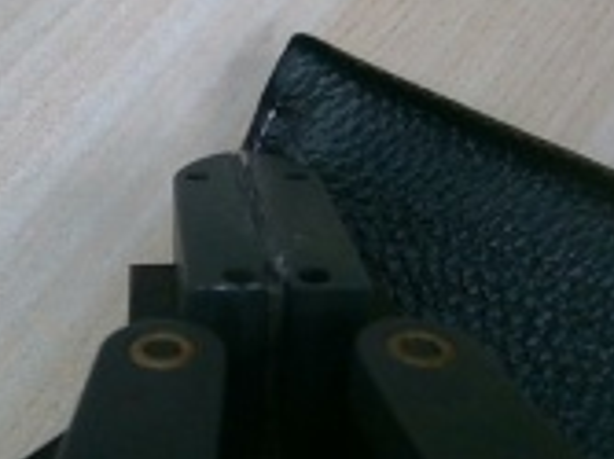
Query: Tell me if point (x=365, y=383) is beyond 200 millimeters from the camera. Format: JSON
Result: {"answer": false}
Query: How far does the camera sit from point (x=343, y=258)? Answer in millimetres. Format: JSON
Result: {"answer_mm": 80}
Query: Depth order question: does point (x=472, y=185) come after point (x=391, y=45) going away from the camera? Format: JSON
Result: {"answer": false}
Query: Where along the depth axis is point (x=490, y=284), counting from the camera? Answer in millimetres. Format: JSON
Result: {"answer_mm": 98}
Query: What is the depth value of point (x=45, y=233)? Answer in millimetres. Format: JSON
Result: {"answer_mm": 116}
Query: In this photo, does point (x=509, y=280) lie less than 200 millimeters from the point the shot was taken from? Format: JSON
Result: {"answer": true}
